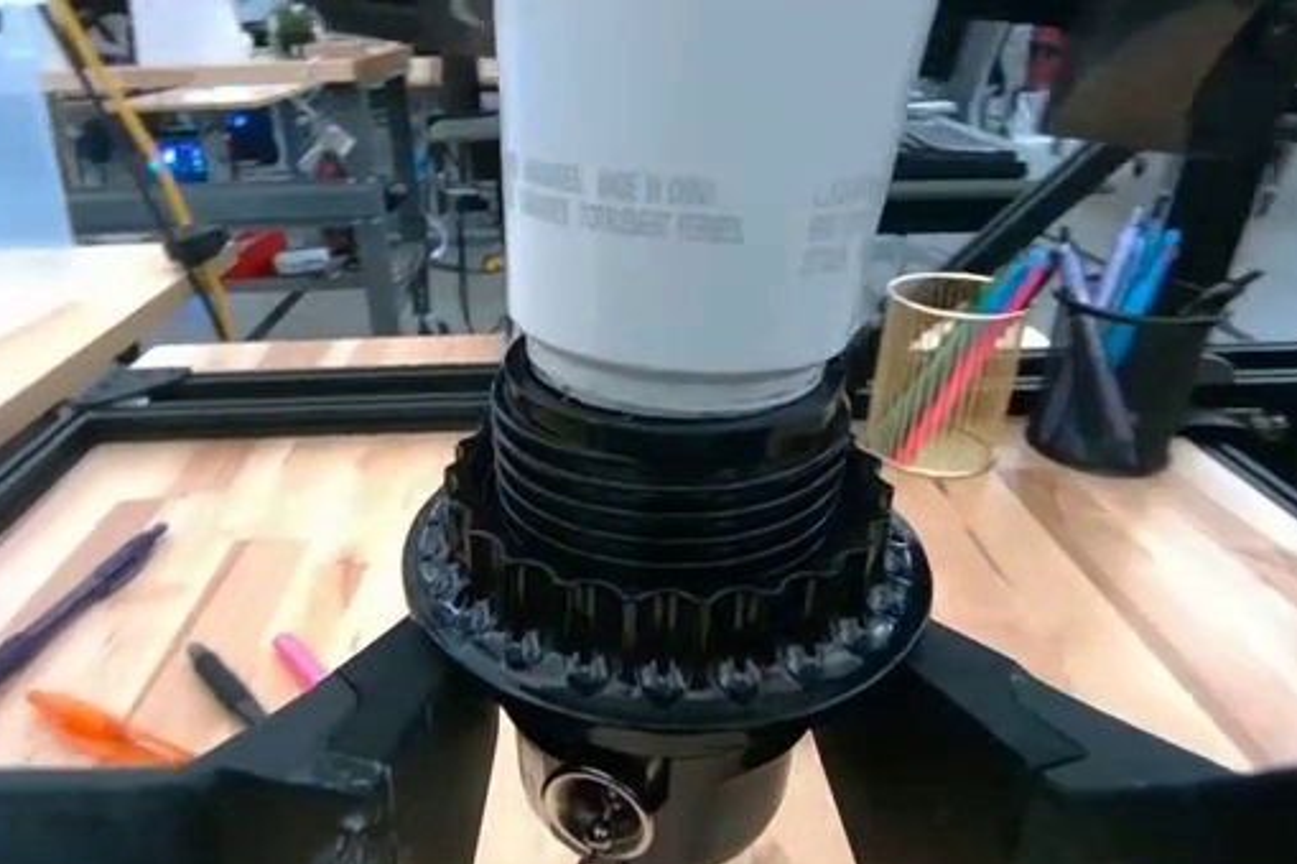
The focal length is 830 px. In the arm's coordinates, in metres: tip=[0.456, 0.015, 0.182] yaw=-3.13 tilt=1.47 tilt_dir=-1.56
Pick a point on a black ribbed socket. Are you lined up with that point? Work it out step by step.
Black ribbed socket: at (663, 551)
Where the gripper would land if lowered vertically: below the picture
Error right in the picture ≈ -0.002 m
Error up in the picture ≈ -0.030 m, ignoring height (the point only appears above the landing spot because of the viewpoint)
Picture right, in the arm's axes = (cos(yaw), sin(yaw)) = (cos(-3.13), sin(-3.13)) = (-1.000, -0.012)
Picture up, in the arm's axes = (-sin(yaw), cos(yaw)) = (0.012, -1.000)
Move = error right · picture right + error up · picture up = -0.002 · (-1.000, -0.012) + (-0.030) · (0.012, -1.000) = (0.002, 0.030) m
Target = tip + move = (0.456, 0.015) + (0.002, 0.030) = (0.458, 0.045) m
Distance to move = √(0.002² + 0.030²) = 0.030 m
Lined up (within 0.02 m)? 0.030 ≥ 0.02, so no
